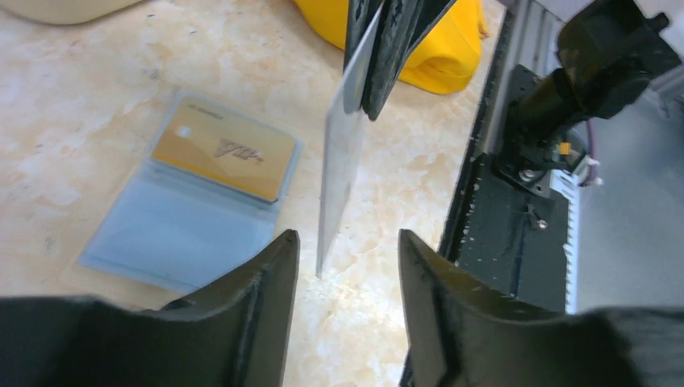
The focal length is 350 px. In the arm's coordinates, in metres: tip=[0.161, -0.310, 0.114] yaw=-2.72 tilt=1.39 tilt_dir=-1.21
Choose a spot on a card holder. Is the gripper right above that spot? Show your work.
Card holder: at (174, 234)
Going straight down, the gripper lands at: (298, 293)
Offset right in the picture ≈ -0.082 m
Offset up in the picture ≈ 0.026 m
Picture right, in the arm's axes = (cos(yaw), sin(yaw)) = (cos(-2.72), sin(-2.72)) = (-0.912, -0.409)
Picture up, in the arm's axes = (-sin(yaw), cos(yaw)) = (0.409, -0.912)
Move = offset right × picture right + offset up × picture up = -0.082 × (-0.912, -0.409) + 0.026 × (0.409, -0.912) = (0.085, 0.010) m
Target = tip + move = (0.161, -0.310) + (0.085, 0.010) = (0.246, -0.300) m
Distance to move = √(0.085² + 0.010²) = 0.086 m
Lined up (within 0.02 m)? 0.086 ≥ 0.02, so no
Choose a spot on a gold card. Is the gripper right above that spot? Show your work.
Gold card: at (221, 154)
Going straight down, the gripper lands at: (298, 293)
Offset right in the picture ≈ -0.064 m
Offset up in the picture ≈ 0.087 m
Picture right, in the arm's axes = (cos(yaw), sin(yaw)) = (cos(-2.72), sin(-2.72)) = (-0.912, -0.409)
Picture up, in the arm's axes = (-sin(yaw), cos(yaw)) = (0.409, -0.912)
Move = offset right × picture right + offset up × picture up = -0.064 × (-0.912, -0.409) + 0.087 × (0.409, -0.912) = (0.094, -0.053) m
Target = tip + move = (0.161, -0.310) + (0.094, -0.053) = (0.255, -0.363) m
Distance to move = √(0.094² + (-0.053)²) = 0.108 m
Lined up (within 0.02 m)? 0.108 ≥ 0.02, so no
